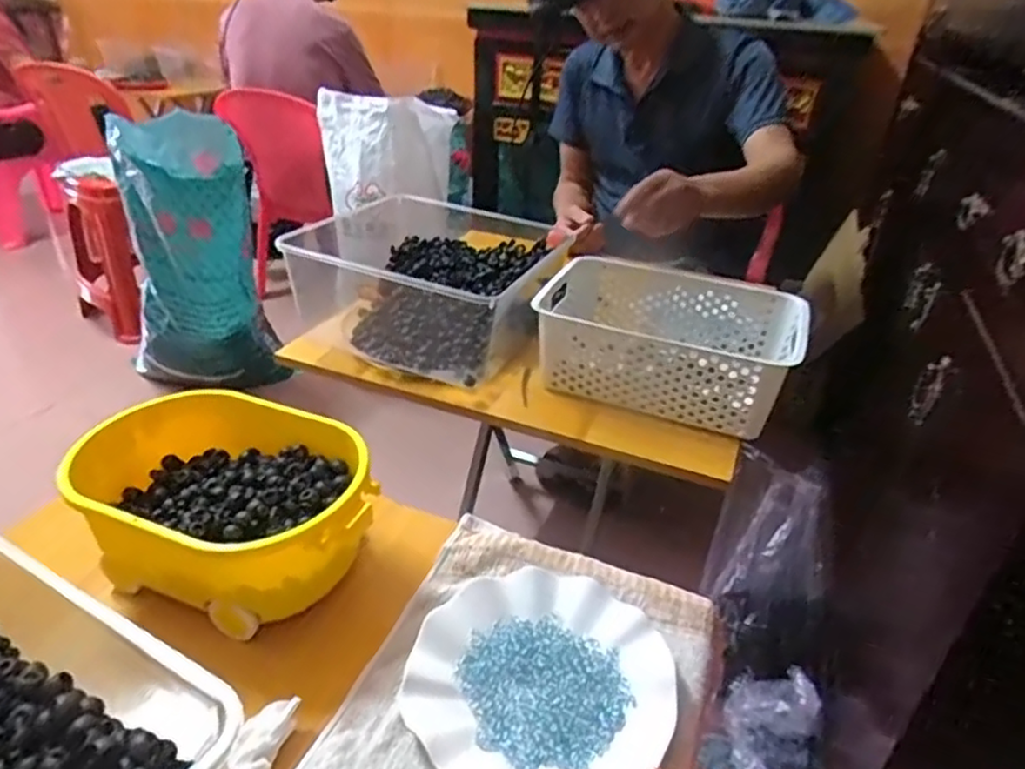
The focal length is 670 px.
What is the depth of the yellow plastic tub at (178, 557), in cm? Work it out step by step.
Edges: (54, 482), (378, 484)
True span ≈ 26.6 cm
Apparent span = √((378 - 54)² + (484 - 482)²) = 324 px
Distance from the camera = focal length · true span / apparent span = 670 · 26.6 / 324 = 55.0 cm
